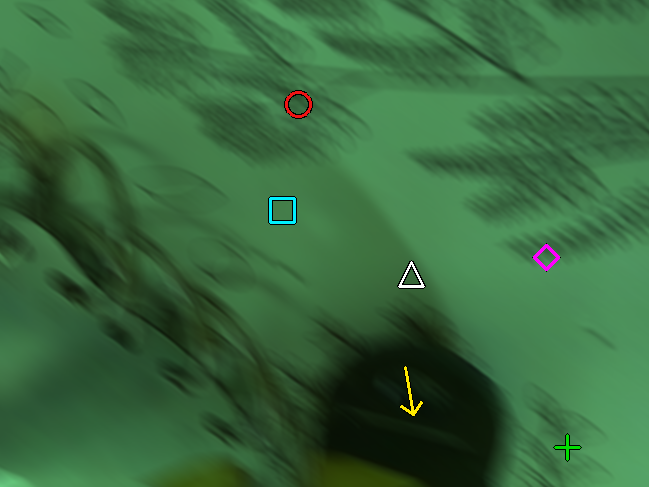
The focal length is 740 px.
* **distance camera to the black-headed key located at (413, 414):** 9.0 cm.
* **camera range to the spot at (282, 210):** 8.8 cm.
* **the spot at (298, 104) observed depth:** 8.2 cm.
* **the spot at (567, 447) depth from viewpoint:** 8.8 cm.
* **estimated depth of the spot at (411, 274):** 8.5 cm.
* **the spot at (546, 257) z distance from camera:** 7.9 cm.
